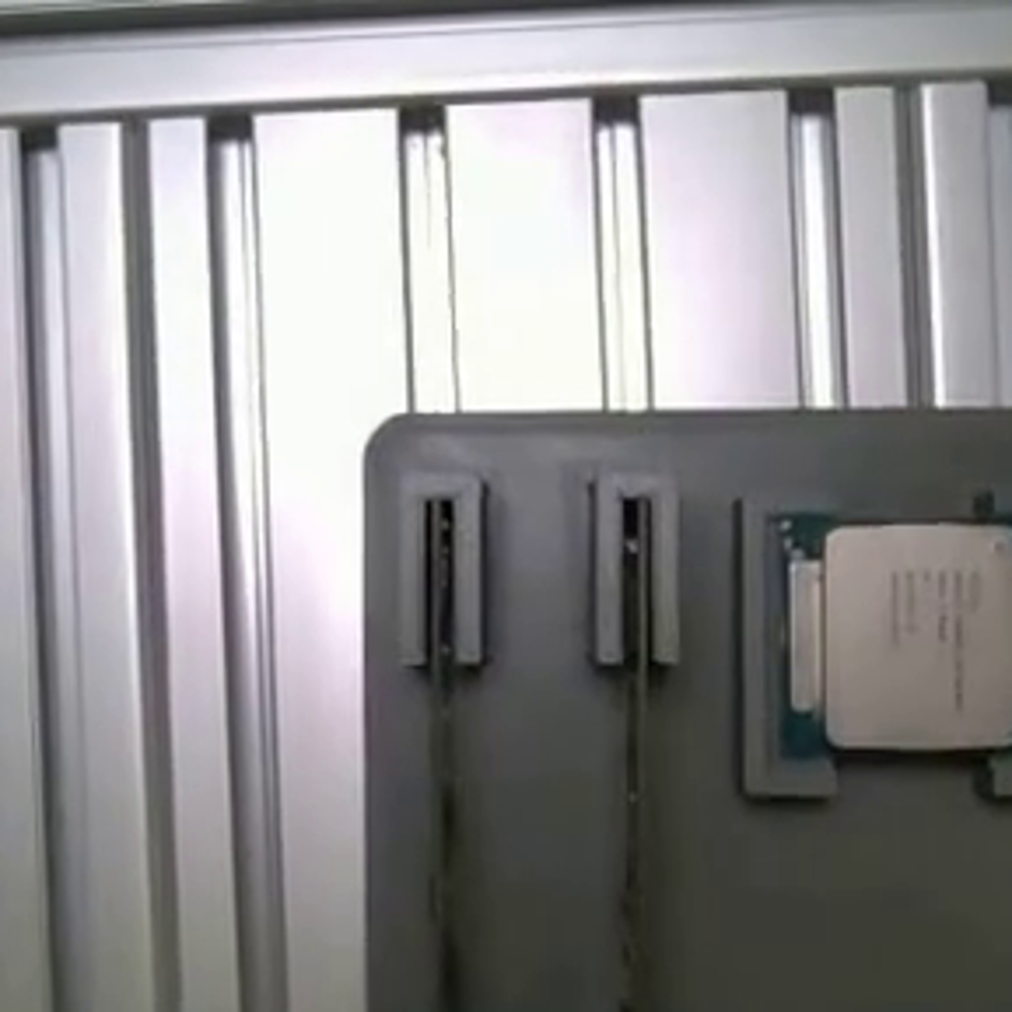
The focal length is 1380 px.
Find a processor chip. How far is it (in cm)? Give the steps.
Position in the image: (922, 653)
Opposite edges: (922, 527), (922, 751)
Apparent size = 751 - 527 = 224 px
Physical size ≈ 4.2 cm
Distance = focal length * physical size / apparent size = 1380 * 4.2 / 224 = 25.9 cm
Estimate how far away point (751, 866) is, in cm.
27.1
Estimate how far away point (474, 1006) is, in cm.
27.3
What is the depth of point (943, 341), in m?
0.28
